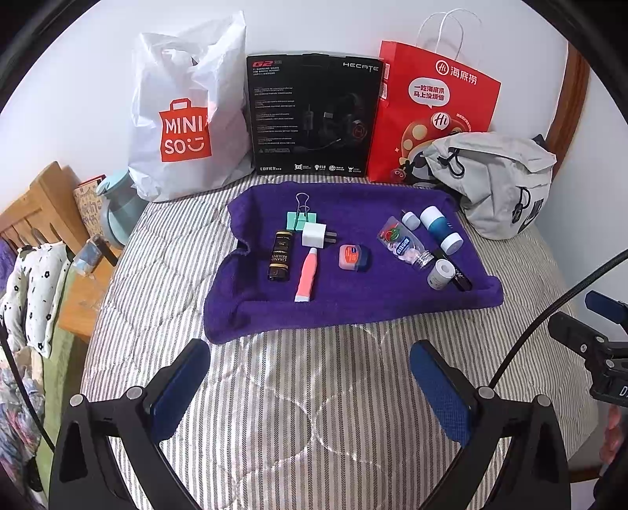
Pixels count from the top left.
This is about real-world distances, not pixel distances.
how far between the point at x=495, y=167 and the point at x=457, y=164
No need to be exact. Tell me briefly.
Around 68 mm, point to point.
What's the distance from my viewpoint to the point at x=254, y=466? No need to be exact. Tell me briefly.
Around 173 mm.
If you stretched a string from the point at x=143, y=364 straight to the point at x=254, y=466, how long would it be? No need to be exact. Tell me briefly.
Somewhere around 176 mm.
Compare the point at x=180, y=205 with the point at x=194, y=93: which one is closer to the camera? Answer in a sentence.
The closer one is the point at x=194, y=93.
Depth check: which is nearer the camera, the point at x=468, y=207 or the point at x=457, y=164? Answer in a sentence.
The point at x=457, y=164 is nearer.
The point at x=143, y=364 or the point at x=495, y=167, which one's closer? Answer in a sentence.
The closer one is the point at x=143, y=364.
